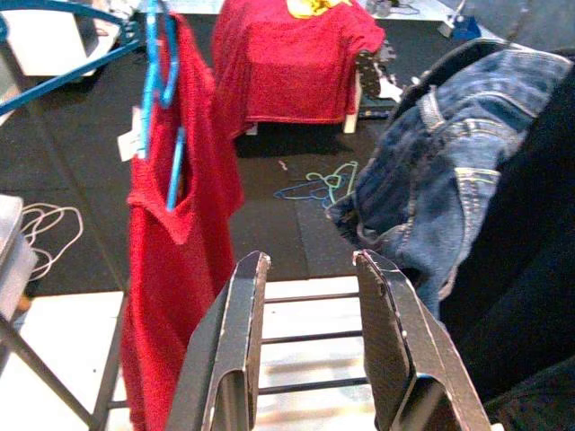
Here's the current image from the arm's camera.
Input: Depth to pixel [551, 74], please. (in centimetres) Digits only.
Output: 26.6
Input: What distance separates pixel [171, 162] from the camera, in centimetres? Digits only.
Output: 27.1
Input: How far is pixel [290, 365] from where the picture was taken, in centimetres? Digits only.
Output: 91.9
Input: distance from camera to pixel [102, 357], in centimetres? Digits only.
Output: 91.3
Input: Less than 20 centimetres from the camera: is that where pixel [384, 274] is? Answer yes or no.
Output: Yes
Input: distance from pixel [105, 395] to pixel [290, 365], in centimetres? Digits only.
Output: 41.8
